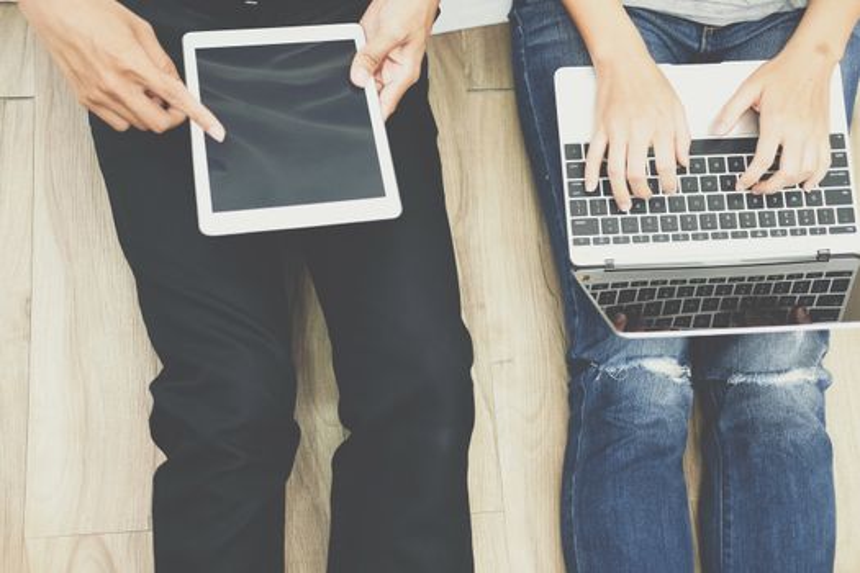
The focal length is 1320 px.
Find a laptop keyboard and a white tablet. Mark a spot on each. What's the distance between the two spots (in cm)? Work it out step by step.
Laptop keyboard: pixel (710, 200), depth ≈ 133.7 cm
White tablet: pixel (287, 131), depth ≈ 120.6 cm
Offset across the image ≈ 41.8 cm
Depth offset = 133.7 − 120.6 = 13.1 cm
Straight-line distance = √(offset across the image² + depth offset²) = √(41.8² + 13.1²) = 43.8 cm
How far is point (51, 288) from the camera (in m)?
1.478
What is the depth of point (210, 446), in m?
1.238
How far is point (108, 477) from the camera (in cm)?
143.6
